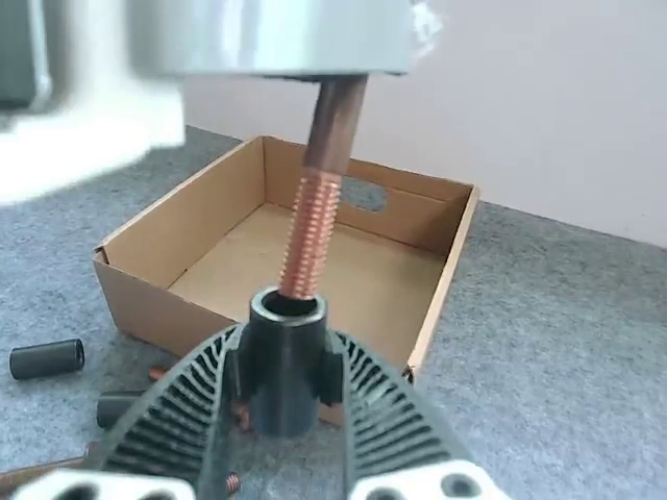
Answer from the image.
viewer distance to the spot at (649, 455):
0.264 metres
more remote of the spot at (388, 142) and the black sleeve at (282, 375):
the spot at (388, 142)
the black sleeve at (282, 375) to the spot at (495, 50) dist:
0.365 metres
